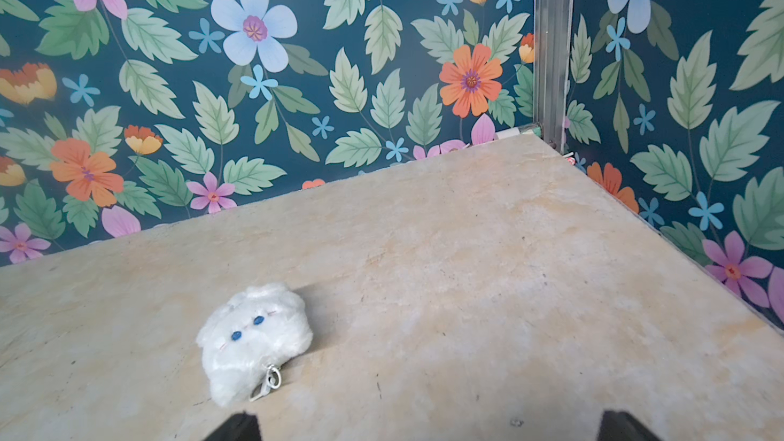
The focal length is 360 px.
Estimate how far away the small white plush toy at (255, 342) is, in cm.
22.7
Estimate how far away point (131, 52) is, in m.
0.400
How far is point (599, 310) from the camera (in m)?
0.255
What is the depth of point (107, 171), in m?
0.447
